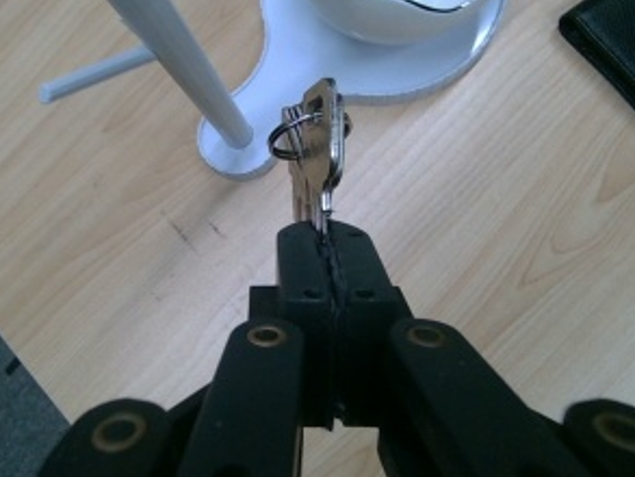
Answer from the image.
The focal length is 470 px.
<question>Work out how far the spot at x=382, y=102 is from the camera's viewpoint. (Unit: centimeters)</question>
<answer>about 32.6 centimetres</answer>
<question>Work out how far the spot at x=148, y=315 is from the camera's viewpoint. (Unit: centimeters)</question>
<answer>about 31.6 centimetres</answer>
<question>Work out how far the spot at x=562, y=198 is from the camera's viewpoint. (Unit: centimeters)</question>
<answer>about 31.3 centimetres</answer>
